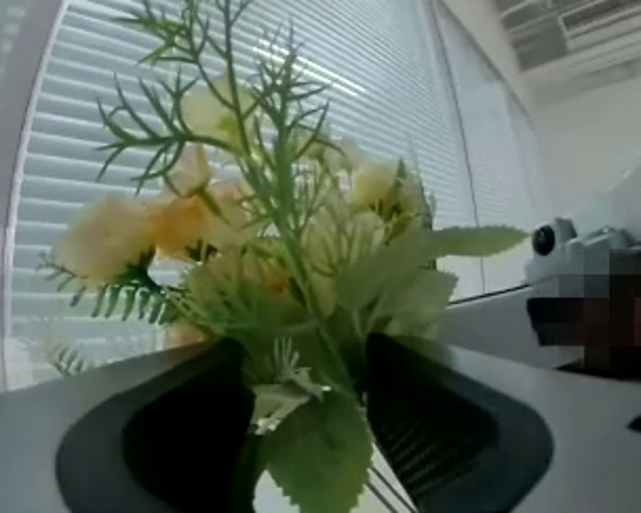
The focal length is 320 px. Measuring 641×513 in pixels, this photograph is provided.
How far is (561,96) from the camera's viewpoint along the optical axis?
2402 mm

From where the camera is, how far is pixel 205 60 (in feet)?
1.176

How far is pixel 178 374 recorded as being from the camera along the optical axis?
0.217ft

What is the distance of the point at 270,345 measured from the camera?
9.5 centimetres

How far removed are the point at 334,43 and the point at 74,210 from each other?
1.837ft

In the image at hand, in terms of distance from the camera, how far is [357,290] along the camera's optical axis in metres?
0.099

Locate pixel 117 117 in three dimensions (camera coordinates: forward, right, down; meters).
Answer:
(0.285, -0.223, -0.143)

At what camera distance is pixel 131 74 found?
11.62 inches

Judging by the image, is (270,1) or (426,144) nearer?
(270,1)

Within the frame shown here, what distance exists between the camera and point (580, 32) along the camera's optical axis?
1.851m

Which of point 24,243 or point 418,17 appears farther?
point 418,17

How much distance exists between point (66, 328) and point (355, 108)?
57.8 cm

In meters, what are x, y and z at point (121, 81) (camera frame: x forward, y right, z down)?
(0.288, -0.230, -0.192)

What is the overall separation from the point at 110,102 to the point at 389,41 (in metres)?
0.720

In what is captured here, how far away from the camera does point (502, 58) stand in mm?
1828

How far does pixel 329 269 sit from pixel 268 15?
0.543 metres

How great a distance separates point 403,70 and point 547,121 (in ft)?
9.106

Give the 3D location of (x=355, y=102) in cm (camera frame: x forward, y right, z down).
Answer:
(57.9, 7.2, -30.4)

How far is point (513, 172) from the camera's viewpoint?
143.8cm

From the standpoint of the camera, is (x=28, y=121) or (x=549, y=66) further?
(x=549, y=66)

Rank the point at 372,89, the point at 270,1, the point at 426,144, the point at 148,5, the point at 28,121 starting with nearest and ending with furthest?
the point at 28,121
the point at 148,5
the point at 270,1
the point at 372,89
the point at 426,144

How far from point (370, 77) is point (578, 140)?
2943 millimetres

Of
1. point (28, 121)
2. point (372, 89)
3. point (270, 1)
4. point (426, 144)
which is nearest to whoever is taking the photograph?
point (28, 121)
